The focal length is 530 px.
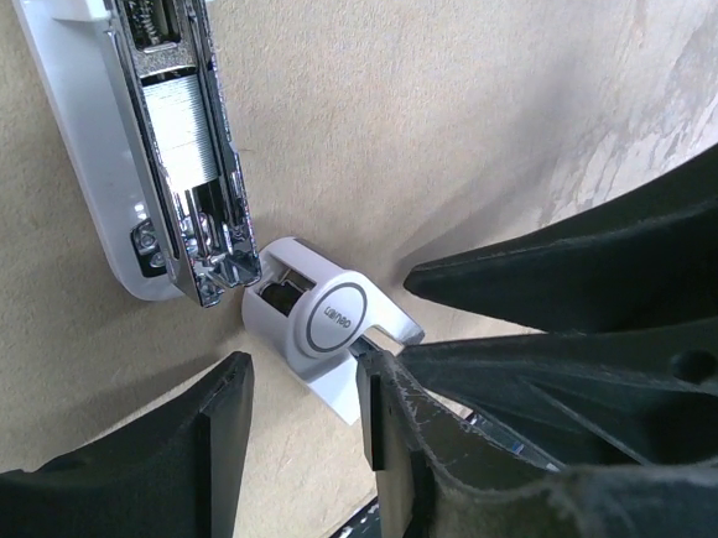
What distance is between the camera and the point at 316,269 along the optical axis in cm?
14.2

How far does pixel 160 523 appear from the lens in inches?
2.60

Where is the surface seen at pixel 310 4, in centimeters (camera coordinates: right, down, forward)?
(-1.2, -6.6, 13.3)

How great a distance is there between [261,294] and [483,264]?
0.236ft

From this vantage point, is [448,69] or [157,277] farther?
[448,69]

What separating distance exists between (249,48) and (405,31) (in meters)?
0.06

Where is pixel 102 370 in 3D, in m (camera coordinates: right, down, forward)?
(-0.064, 0.025, 0.129)

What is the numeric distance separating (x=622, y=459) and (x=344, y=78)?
14.0cm

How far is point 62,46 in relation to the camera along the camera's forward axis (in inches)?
3.53

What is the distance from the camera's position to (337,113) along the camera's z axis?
0.499 feet

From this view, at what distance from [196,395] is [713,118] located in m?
0.46

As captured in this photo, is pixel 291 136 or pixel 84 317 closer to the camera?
pixel 84 317

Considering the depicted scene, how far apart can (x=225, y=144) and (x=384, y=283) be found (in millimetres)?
109

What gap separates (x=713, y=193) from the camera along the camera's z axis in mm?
139

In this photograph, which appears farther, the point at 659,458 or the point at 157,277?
the point at 659,458

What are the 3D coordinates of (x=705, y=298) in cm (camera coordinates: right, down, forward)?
(9.5, 0.8, 14.7)

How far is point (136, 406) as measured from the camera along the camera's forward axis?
0.14 meters

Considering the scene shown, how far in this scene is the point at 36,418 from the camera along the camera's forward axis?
12.1 cm

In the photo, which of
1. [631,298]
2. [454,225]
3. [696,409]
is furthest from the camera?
[454,225]

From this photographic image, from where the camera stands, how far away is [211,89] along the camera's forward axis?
0.308 feet

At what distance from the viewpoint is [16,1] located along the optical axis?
8.6cm

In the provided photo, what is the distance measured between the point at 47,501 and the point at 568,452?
15.8 centimetres

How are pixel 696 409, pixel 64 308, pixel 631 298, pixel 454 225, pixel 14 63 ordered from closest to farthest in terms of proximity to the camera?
pixel 14 63 → pixel 64 308 → pixel 696 409 → pixel 631 298 → pixel 454 225
